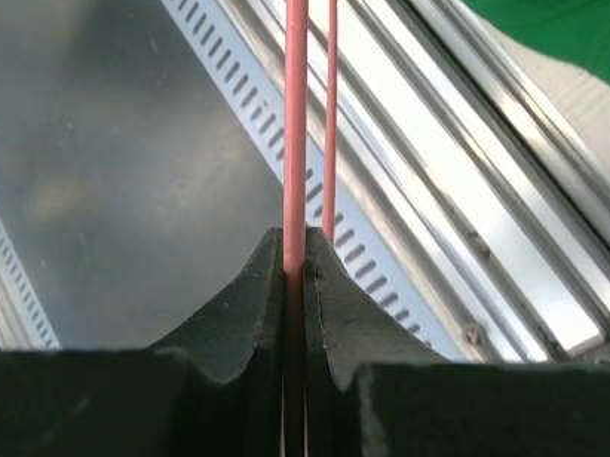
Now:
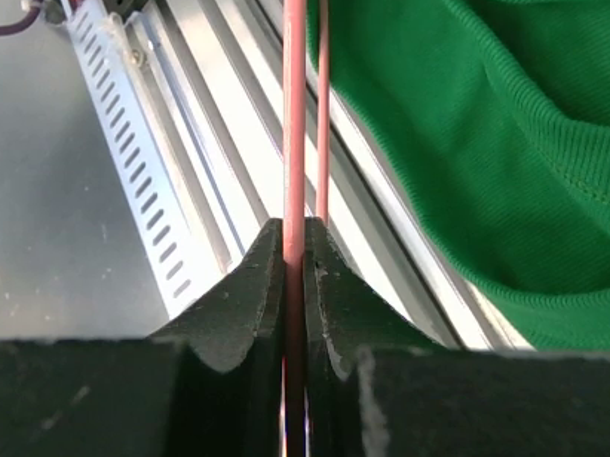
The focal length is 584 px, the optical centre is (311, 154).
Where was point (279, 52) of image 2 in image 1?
out of view
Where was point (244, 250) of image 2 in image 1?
[282, 28]
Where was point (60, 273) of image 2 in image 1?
[118, 93]
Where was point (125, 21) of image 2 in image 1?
out of view
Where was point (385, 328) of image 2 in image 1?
on the gripper
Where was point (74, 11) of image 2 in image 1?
out of view
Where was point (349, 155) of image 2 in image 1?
out of view
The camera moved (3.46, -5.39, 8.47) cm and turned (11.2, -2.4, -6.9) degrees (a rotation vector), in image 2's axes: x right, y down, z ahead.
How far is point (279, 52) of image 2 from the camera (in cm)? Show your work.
Match in image 1: out of view, so can't triangulate
Depth ≈ 28.8 cm
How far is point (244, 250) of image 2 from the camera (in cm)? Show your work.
Match in image 1: (282, 28)
Lens distortion: small
Without the rotation = (282, 28) rotated by (-11.2, 2.4, 6.9) degrees = (315, 143)
Parallax in y = 143 - 250 = -107 px
Pixels from centre = 143 - 154 = -11 px
Depth = (focal length · move down - pixels from centre · move ahead) / parallax = (584 · (-5.39) - (-11) · 8.47) / (-107) = (-3147.76 - (-93.17)) / (-107) = -3054.59 / (-107) = 28.5 cm
